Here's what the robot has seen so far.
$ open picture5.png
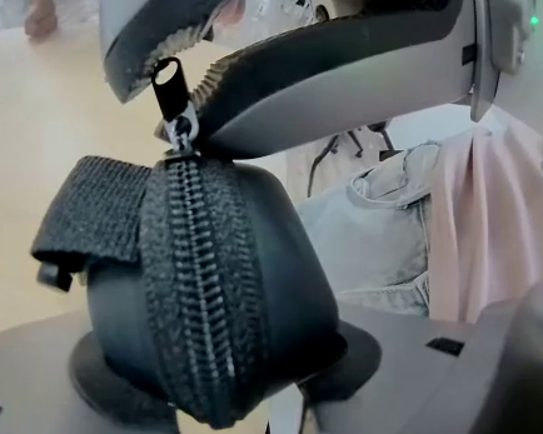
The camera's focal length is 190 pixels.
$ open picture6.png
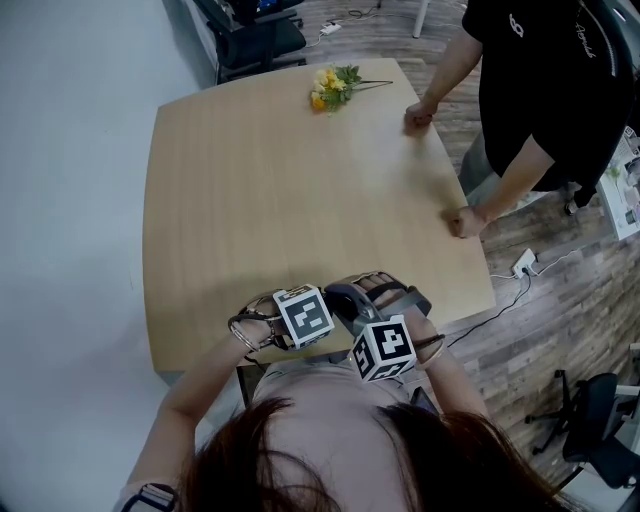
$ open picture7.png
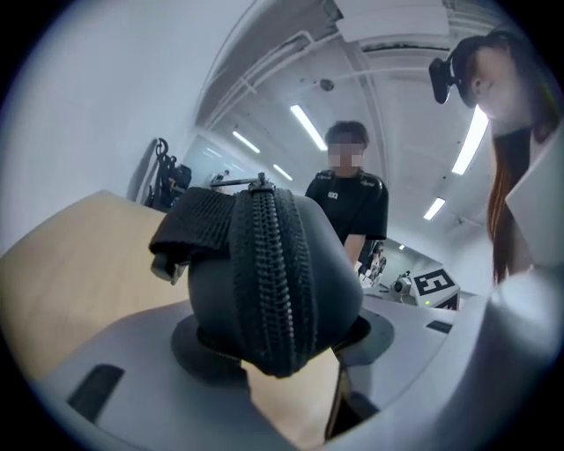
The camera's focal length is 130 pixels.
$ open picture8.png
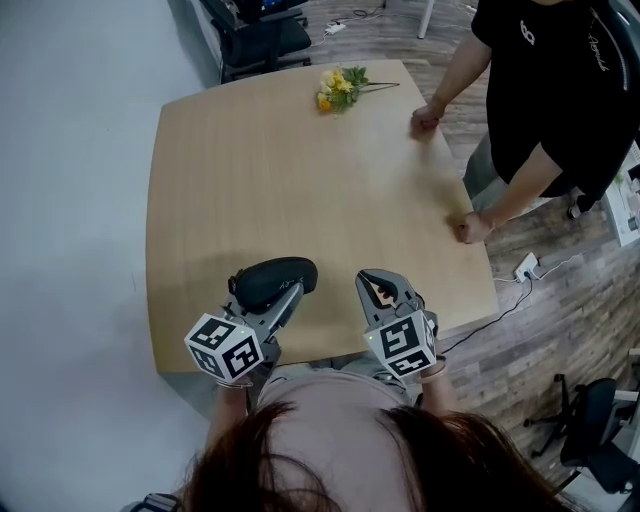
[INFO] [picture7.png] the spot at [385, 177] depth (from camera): 2856 mm.
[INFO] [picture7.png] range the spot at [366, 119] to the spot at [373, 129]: 242 mm.
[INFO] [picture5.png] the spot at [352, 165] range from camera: 1595 mm.
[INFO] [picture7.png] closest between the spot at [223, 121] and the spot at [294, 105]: The spot at [294, 105].
